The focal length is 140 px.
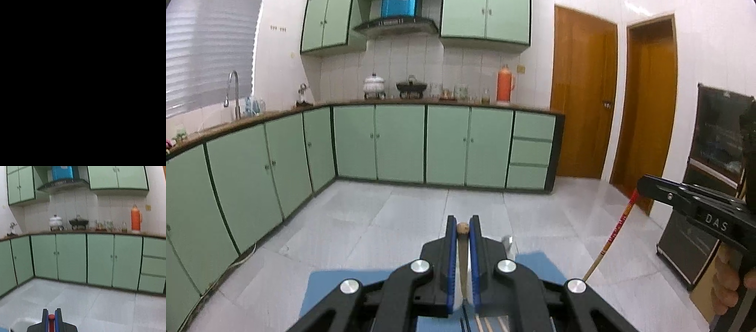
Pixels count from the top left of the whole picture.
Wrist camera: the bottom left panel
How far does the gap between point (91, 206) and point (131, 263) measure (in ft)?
3.740

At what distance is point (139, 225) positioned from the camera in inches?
66.49

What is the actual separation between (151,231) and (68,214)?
1414 millimetres

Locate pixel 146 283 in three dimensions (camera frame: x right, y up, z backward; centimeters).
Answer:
(84.4, -39.6, -170.1)

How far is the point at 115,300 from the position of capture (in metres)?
1.634

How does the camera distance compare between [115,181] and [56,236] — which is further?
[56,236]

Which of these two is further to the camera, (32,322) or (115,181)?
(115,181)

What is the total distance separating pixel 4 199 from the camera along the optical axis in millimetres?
2231

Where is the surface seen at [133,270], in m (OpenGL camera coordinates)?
(0.654, -0.247, -1.737)

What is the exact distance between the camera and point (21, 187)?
216.8 centimetres

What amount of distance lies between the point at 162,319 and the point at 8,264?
199.5cm

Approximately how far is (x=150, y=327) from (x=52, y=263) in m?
1.600

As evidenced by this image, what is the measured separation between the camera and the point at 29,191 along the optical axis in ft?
7.016

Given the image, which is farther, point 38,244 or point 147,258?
point 38,244

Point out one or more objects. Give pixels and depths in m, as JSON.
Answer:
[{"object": "white holder", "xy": [21, 326], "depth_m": 0.346}]

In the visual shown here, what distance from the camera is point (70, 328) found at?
0.085 meters

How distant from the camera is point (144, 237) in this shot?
162.2cm

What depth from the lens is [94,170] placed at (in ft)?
5.748
